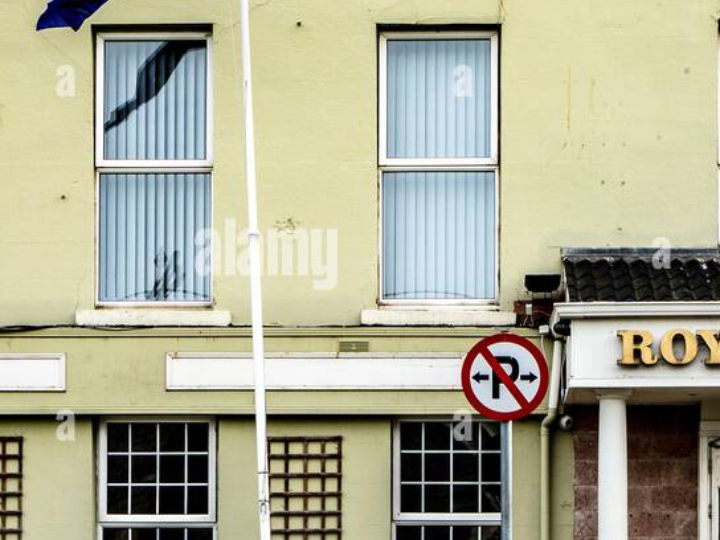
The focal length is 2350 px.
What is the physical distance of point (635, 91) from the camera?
69.2 ft

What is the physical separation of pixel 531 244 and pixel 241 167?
106 inches

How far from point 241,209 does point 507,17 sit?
115 inches

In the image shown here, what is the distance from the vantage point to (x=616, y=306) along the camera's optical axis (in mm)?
19002

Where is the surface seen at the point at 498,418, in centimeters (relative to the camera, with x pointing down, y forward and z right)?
(105, 1664, 98)

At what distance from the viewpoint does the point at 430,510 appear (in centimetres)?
2094

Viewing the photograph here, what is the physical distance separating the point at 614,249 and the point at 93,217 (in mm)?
4665

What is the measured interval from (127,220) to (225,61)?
1684 mm

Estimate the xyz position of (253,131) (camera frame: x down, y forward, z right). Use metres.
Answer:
(-1.23, 20.87, -0.95)

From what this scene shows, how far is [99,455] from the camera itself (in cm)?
2096

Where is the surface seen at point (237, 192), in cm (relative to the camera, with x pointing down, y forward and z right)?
(-70, 2110, -110)

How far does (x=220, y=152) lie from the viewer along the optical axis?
21101mm

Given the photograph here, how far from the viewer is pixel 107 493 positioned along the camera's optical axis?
2097cm

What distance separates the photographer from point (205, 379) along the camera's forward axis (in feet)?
67.9

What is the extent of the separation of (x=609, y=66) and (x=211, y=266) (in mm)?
3985

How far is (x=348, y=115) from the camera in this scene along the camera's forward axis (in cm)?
2108

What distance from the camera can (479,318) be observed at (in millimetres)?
20852

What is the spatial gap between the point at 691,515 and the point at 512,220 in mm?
3036
